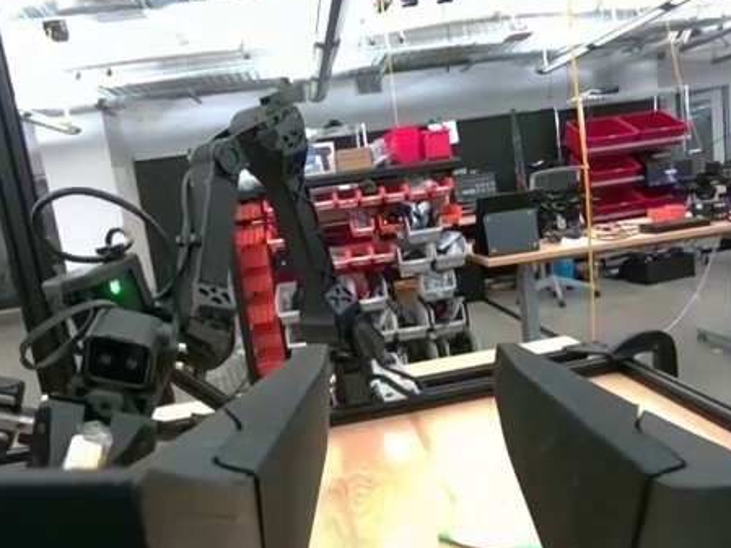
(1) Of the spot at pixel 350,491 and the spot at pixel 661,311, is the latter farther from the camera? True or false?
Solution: true
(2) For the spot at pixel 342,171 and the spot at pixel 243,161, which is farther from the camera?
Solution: spot at pixel 342,171
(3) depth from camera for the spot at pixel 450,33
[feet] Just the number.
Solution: 15.5
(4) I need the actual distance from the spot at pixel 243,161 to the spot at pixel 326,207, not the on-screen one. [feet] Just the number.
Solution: 5.6
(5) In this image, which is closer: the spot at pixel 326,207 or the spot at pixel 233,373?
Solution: spot at pixel 326,207
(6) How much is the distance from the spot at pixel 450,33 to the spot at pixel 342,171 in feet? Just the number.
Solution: 10.2
